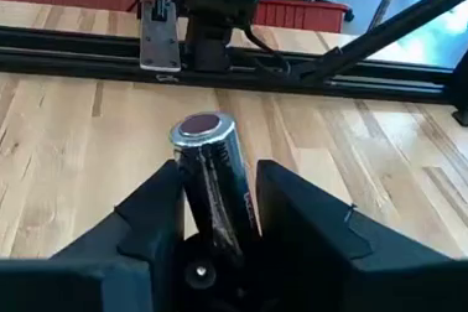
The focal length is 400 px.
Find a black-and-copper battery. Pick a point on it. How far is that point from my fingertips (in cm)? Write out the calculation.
Where the fingertips would meet: at (225, 180), depth ≈ 11.0 cm
Black-and-copper battery: at (204, 139), depth ≈ 8.7 cm
Ahead = object depth − fingertip depth = 8.7 − 11.0 = -2.3 cm
Right of the fingertips ≈ -0.6 cm
Down from the fingertips ≈ -1.3 cm
Total distance = √(ahead² + right² + down²) = √((-2.3)² + (-0.6)² + (-1.3)²) = 2.7 cm
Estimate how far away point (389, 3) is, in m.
1.09
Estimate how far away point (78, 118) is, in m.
0.42
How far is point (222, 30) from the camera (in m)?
0.47
